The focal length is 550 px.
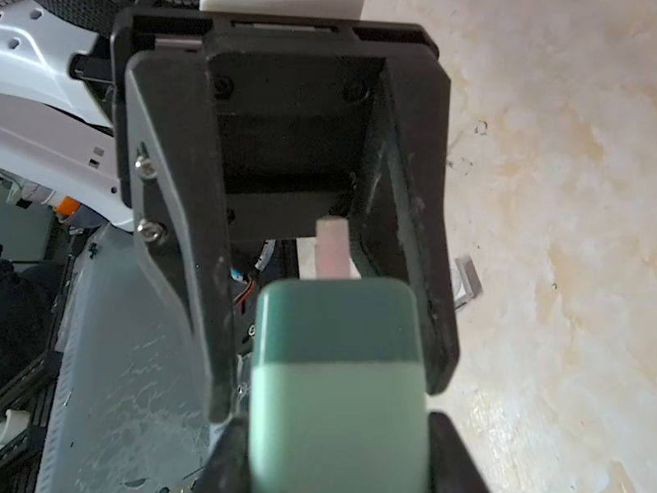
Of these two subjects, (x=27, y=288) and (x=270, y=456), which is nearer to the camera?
(x=270, y=456)

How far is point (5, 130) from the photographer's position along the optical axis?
408 millimetres

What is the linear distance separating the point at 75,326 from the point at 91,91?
742mm

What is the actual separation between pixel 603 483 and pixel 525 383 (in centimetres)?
6.4

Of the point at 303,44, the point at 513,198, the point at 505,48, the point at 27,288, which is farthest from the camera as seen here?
the point at 27,288

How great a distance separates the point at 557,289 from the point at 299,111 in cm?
26.9

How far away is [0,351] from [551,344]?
1.237 m

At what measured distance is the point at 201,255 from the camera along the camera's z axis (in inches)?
4.87

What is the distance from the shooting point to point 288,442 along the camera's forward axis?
0.083 meters

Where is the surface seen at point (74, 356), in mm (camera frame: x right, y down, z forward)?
(-391, 148, 910)

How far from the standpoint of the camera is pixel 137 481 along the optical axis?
25.91 inches

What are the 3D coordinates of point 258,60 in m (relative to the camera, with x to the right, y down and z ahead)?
(-0.019, -0.049, 0.148)

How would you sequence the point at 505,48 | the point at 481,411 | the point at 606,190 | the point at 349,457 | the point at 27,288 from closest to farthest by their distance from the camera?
the point at 349,457 → the point at 606,190 → the point at 481,411 → the point at 505,48 → the point at 27,288

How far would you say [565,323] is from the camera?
1.183 feet

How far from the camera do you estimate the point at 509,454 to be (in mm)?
366

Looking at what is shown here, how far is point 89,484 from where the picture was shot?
2.395 feet

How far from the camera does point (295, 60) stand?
0.492 ft

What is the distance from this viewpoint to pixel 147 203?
0.158 meters

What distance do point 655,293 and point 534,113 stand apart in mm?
156

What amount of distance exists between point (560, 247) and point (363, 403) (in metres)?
0.329

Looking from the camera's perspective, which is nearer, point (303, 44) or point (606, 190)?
point (303, 44)

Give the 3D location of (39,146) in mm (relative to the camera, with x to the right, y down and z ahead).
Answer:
(-222, -75, 426)

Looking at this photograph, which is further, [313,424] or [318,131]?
[318,131]
